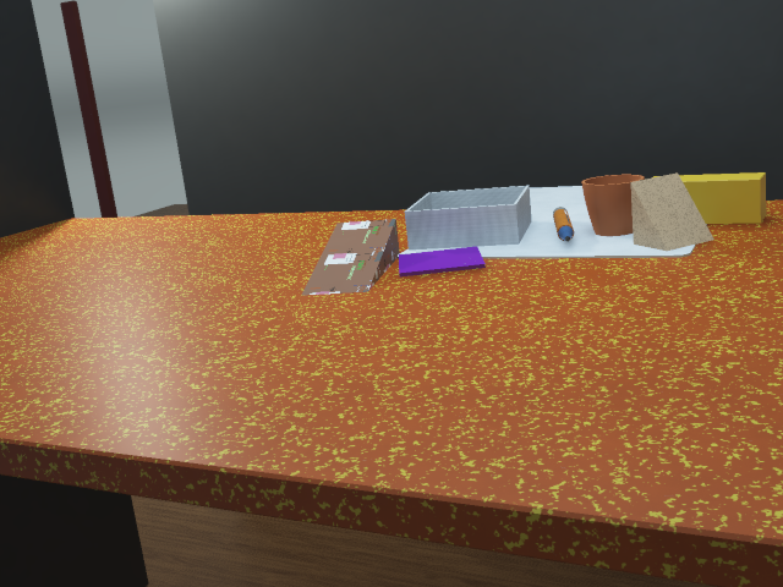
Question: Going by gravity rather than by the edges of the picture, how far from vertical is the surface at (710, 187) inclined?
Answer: 1°

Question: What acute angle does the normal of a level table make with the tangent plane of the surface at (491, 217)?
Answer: 0°

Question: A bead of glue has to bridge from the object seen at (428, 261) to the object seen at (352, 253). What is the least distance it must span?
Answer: 0.5 centimeters

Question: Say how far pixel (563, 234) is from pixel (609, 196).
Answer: 6.2 centimeters

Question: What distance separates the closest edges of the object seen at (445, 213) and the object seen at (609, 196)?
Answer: 6.9 centimeters

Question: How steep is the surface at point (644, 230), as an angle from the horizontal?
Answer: 90°

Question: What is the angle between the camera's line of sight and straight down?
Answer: 75°

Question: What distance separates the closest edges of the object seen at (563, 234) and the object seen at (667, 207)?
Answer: 6.3 centimeters

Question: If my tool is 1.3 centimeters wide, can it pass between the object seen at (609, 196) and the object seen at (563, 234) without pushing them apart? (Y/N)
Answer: Y

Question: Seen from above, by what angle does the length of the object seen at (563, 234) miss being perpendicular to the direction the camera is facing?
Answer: 83°

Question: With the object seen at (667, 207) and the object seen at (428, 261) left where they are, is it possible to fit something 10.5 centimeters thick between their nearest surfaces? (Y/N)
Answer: Y

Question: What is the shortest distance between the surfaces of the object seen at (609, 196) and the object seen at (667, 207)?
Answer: 3.0 centimeters

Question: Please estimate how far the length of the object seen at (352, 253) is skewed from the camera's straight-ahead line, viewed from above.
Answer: 14°

